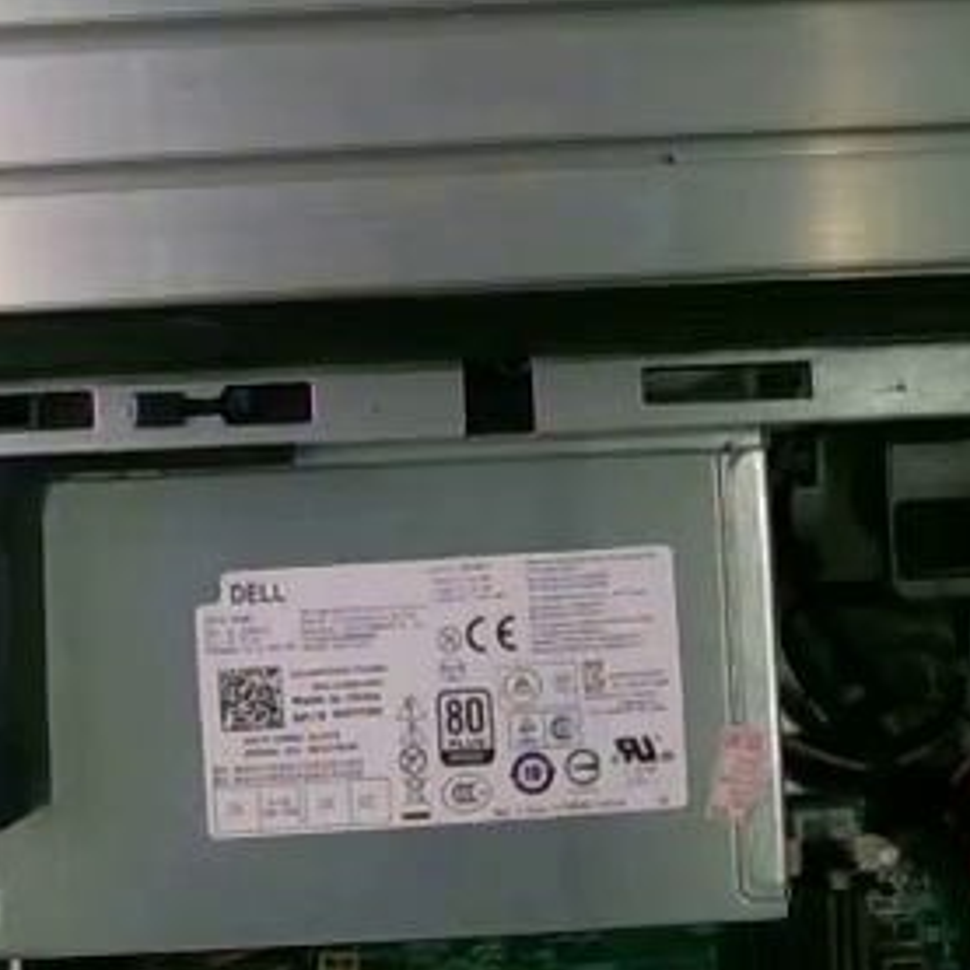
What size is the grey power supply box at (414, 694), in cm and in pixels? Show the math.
Physical size ≈ 11.6 cm
Endpoints: (49, 712), (773, 678)
Size in the image = sqrt((773 - 49)^2 + (712 - 678)^2) = 725 px
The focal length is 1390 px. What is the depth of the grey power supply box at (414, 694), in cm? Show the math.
Depth = focal length * physical size / size in the image = 1390 * 11.6 / 725 = 22.2 cm
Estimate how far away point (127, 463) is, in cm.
21.9
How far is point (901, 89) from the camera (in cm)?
38.9
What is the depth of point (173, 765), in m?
0.22
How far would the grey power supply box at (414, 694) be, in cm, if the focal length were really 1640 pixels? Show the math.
Depth = focal length * physical size / size in the image = 1640 * 11.6 / 725 = 26.2 cm
